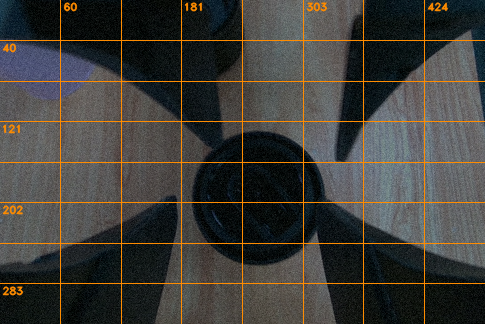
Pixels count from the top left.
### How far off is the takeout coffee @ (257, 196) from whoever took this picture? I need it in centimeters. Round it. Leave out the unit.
18

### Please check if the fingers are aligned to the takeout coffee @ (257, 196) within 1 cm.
No

